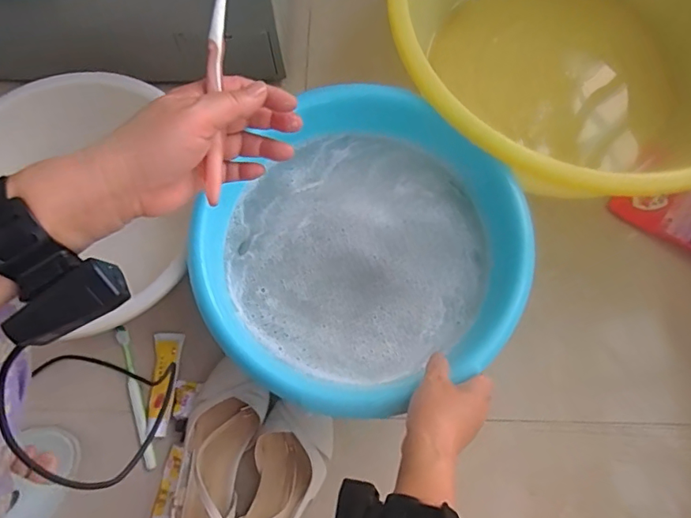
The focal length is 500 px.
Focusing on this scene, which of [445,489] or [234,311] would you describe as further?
[234,311]

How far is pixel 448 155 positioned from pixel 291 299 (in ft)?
0.860

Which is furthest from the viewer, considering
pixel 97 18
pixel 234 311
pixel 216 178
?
pixel 97 18

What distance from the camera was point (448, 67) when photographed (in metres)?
0.779

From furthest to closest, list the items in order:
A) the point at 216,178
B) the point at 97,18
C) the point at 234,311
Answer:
the point at 97,18, the point at 234,311, the point at 216,178

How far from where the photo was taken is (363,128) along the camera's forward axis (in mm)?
627

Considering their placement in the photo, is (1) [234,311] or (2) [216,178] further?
(1) [234,311]

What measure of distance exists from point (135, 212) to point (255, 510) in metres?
0.401

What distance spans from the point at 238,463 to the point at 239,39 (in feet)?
1.780

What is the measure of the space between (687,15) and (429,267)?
0.610m

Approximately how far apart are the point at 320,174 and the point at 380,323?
0.661 ft

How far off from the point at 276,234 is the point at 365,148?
161 millimetres

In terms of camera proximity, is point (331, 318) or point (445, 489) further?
point (331, 318)

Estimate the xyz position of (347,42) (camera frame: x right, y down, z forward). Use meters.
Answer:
(0.003, -0.366, 0.842)

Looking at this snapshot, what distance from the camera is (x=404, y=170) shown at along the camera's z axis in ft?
2.054

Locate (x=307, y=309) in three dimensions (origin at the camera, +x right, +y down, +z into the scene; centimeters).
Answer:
(-4.3, 5.8, 56.7)

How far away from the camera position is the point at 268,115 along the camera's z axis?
0.386 meters

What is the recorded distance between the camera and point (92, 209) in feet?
1.003

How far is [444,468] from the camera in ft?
1.281

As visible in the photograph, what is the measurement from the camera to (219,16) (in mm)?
325

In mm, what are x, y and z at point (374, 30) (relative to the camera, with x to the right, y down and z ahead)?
(50, -386, 841)

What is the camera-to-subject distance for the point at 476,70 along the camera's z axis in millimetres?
787

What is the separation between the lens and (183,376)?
25.47 inches
